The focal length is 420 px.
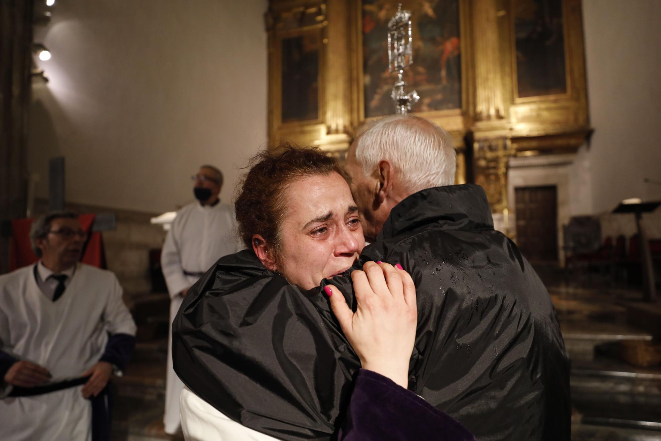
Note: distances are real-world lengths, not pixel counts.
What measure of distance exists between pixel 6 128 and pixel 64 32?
1619mm

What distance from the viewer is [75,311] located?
8.19 feet

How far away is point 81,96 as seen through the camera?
5.09m

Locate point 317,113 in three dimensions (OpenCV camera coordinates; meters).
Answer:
(-0.37, -3.03, 11.86)

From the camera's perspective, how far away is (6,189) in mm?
3855

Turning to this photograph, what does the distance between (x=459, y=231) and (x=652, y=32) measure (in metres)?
8.14

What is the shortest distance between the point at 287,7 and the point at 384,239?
12.7 meters

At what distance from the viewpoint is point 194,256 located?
3877 mm

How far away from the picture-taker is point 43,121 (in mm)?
4594

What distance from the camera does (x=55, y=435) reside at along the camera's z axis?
2311 mm

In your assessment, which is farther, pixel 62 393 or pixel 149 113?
pixel 149 113

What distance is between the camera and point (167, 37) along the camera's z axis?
7145mm

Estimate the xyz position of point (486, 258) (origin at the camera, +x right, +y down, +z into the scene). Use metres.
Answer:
(0.38, 0.09, 1.02)

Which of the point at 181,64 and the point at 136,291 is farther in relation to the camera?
the point at 181,64

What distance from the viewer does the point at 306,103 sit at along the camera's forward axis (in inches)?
472

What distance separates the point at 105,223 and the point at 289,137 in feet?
28.2

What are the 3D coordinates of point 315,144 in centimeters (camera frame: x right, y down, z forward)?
(-42, -209, 1142)

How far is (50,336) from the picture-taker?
238cm

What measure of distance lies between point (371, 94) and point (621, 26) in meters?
5.59

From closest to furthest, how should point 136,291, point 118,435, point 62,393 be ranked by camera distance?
point 62,393 < point 118,435 < point 136,291

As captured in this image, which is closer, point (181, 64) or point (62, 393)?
point (62, 393)

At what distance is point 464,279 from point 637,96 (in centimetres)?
877

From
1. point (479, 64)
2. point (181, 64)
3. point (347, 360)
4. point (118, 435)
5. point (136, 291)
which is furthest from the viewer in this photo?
point (479, 64)
